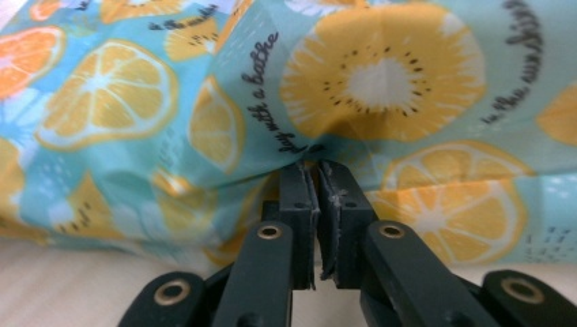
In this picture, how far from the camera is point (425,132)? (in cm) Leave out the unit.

8.6

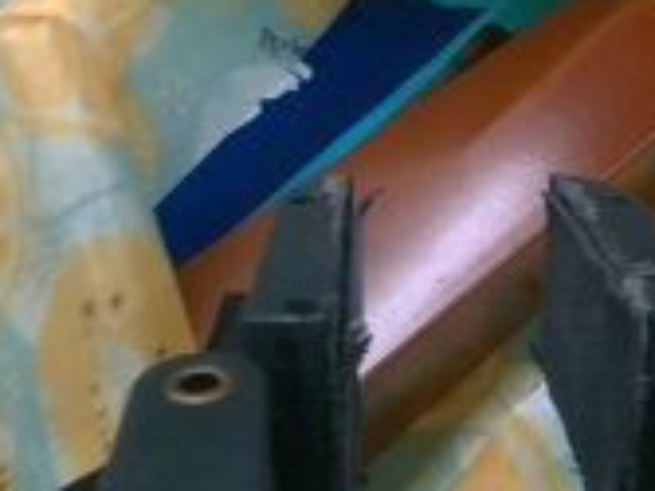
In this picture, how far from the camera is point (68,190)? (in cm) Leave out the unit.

13.8

